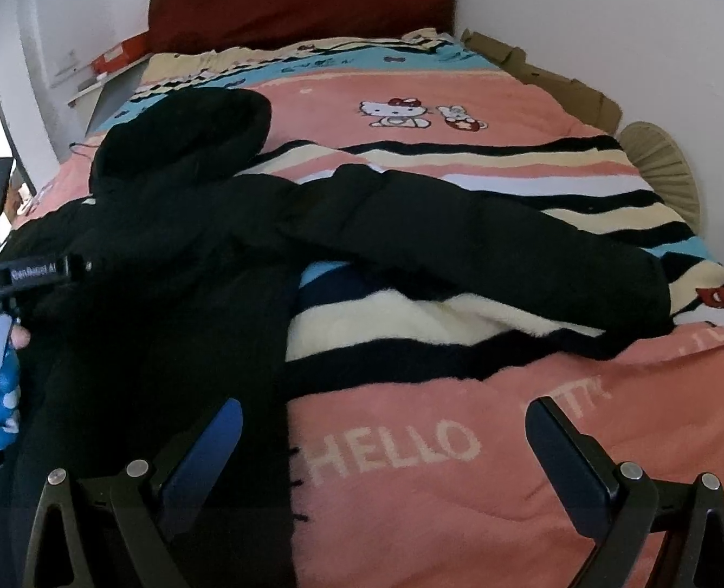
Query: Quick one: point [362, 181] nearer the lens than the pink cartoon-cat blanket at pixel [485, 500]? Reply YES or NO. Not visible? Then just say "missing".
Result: NO
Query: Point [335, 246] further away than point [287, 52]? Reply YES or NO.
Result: NO
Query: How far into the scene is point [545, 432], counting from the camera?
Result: 87 millimeters
